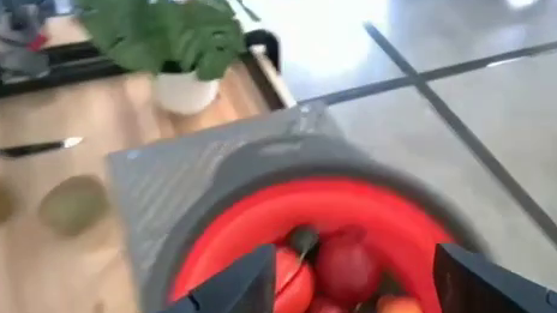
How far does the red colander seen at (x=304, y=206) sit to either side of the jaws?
2.6 cm to the left.
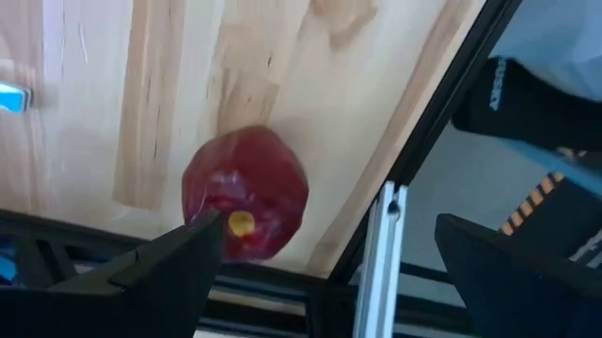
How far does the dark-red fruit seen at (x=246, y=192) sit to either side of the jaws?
3.7 cm to the left.
